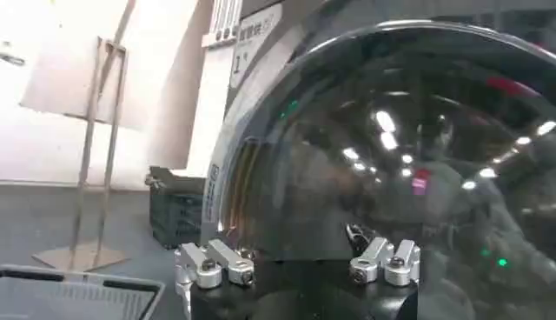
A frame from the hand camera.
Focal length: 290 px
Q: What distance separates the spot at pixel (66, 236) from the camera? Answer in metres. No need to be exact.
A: 1.64 m
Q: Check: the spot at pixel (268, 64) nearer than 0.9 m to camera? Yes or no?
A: yes
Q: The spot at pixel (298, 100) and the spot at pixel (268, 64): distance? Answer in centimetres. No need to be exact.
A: 7 cm
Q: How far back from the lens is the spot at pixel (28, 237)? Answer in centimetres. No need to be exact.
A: 154 cm
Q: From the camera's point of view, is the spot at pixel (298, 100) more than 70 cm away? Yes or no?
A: no
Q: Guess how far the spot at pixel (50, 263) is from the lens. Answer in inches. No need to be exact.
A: 51 in
